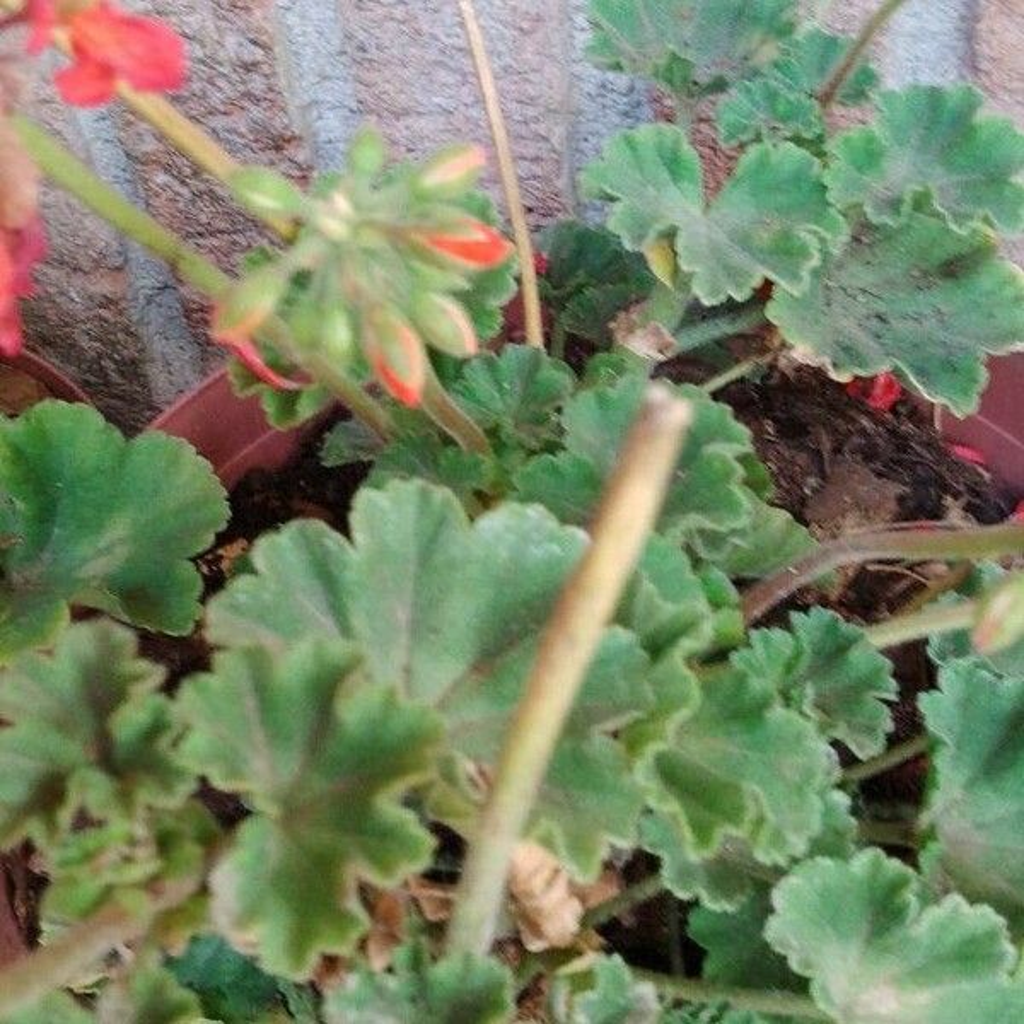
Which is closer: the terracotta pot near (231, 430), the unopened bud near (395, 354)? The unopened bud, it seems.
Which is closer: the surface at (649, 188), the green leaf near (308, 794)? The green leaf near (308, 794), it seems.
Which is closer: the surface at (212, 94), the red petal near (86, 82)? The red petal near (86, 82), it seems.
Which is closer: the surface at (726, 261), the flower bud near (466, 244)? The flower bud near (466, 244), it seems.
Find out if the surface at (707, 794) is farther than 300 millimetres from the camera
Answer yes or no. yes
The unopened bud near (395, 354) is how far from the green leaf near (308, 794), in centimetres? I get 7.5 centimetres.
